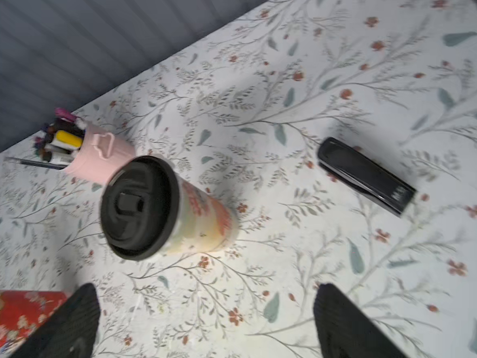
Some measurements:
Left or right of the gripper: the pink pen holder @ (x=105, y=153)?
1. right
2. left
2. left
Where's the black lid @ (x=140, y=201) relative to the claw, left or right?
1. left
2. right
1. left
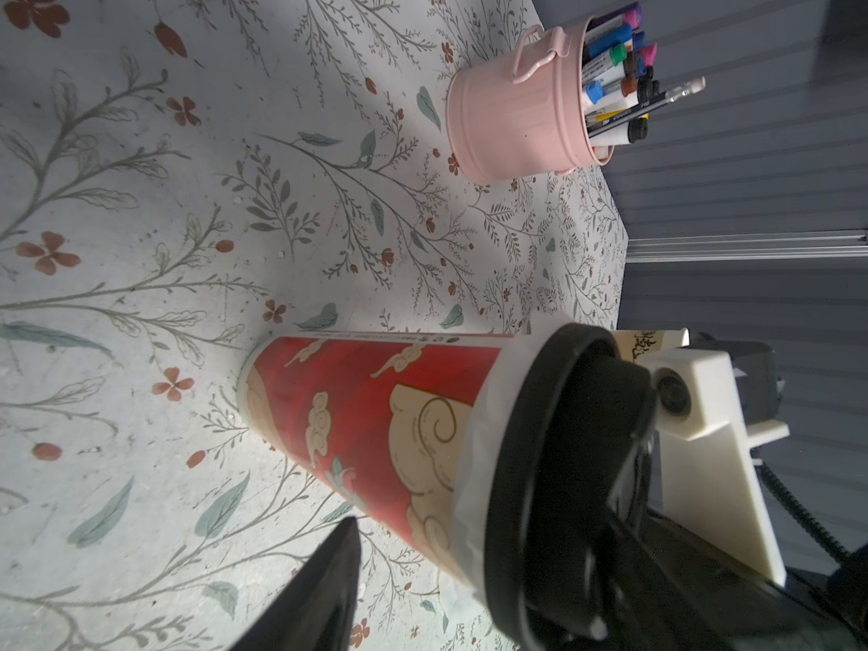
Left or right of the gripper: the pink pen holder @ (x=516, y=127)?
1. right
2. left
1. right
